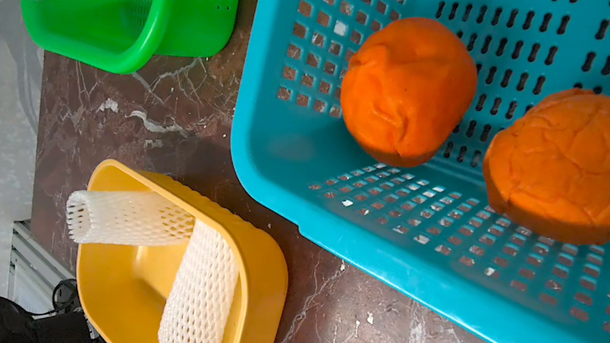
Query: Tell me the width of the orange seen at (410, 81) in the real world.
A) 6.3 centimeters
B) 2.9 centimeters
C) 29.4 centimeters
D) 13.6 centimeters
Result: A) 6.3 centimeters
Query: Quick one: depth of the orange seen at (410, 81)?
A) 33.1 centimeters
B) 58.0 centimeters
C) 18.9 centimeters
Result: C) 18.9 centimeters
